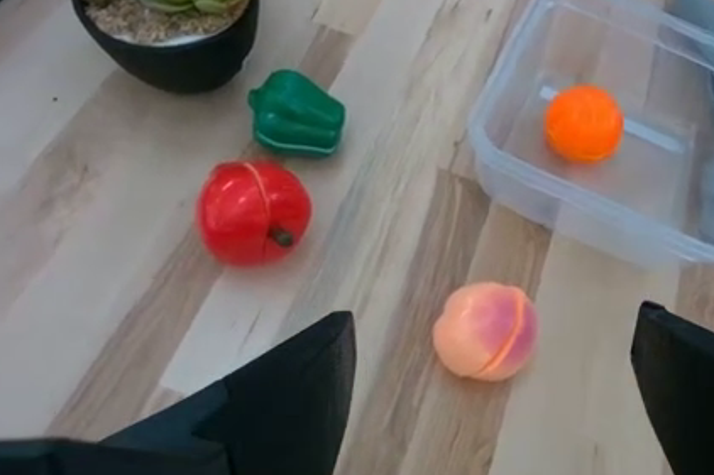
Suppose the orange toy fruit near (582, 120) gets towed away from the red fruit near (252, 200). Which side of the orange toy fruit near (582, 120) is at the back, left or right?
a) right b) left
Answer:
b)
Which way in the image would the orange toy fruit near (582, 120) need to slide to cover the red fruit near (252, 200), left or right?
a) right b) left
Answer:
b)
